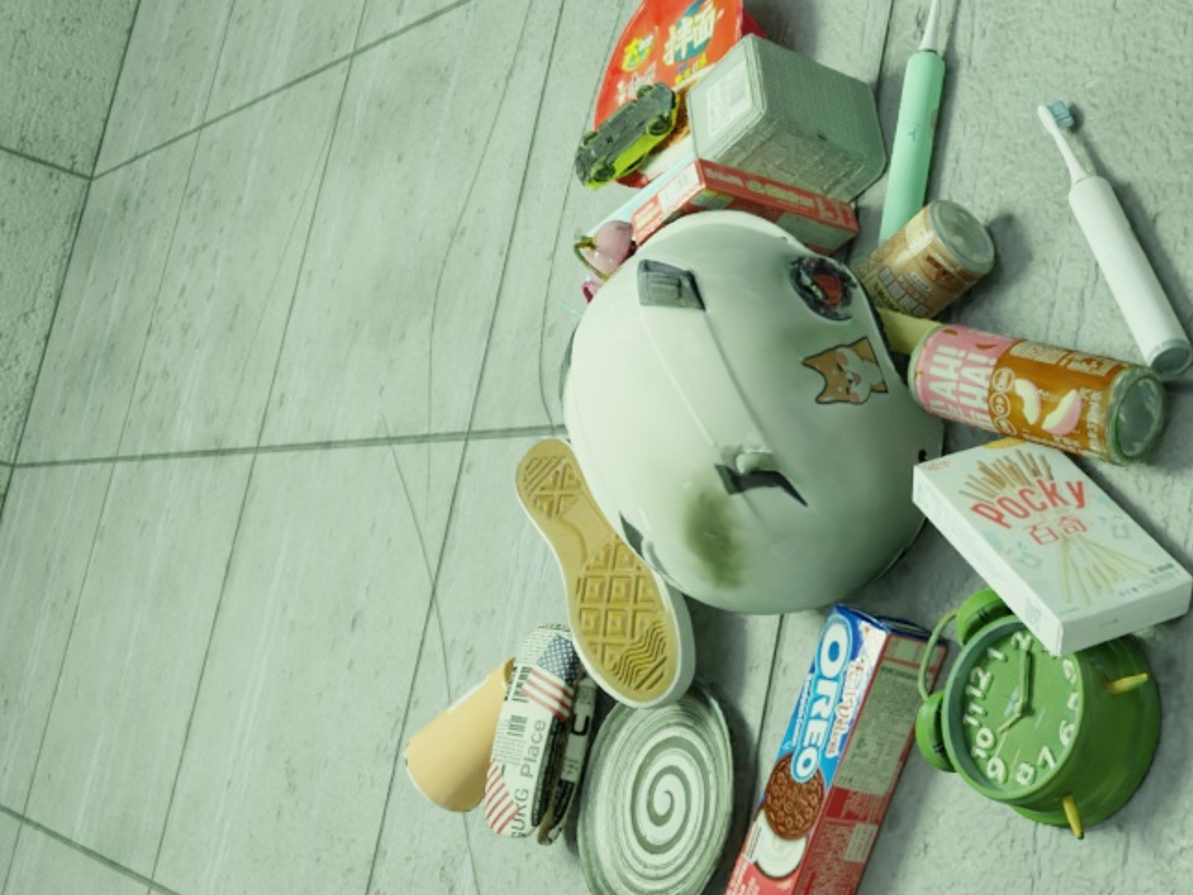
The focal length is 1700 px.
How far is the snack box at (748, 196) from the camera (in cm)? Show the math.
Edge pixels: (628, 218), (860, 230)
Real size ≈ 16.2 cm
Size in pixels = √((860 - 628)² + (230 - 218)²) = 232 px
Distance from the camera = focal length · real size / size in pixels = 1700 · 16.2 / 232 = 118.7 cm
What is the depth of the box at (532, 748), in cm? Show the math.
Edge pixels: (563, 626), (517, 839)
Real size ≈ 16.3 cm
Size in pixels = √((563 - 517)² + (839 - 626)²) = 218 px
Distance from the camera = focal length · real size / size in pixels = 1700 · 16.3 / 218 = 127.1 cm
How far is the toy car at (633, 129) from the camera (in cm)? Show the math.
Edge pixels: (578, 179), (678, 94)
Real size ≈ 10.3 cm
Size in pixels = √((678 - 578)² + (179 - 94)²) = 131 px
Distance from the camera = focal length · real size / size in pixels = 1700 · 10.3 / 131 = 133.7 cm
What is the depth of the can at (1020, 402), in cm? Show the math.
Edge pixels: (907, 363), (1166, 421)
Real size ≈ 15.3 cm
Size in pixels = √((1166 - 907)² + (421 - 363)²) = 265 px
Distance from the camera = focal length · real size / size in pixels = 1700 · 15.3 / 265 = 98.2 cm
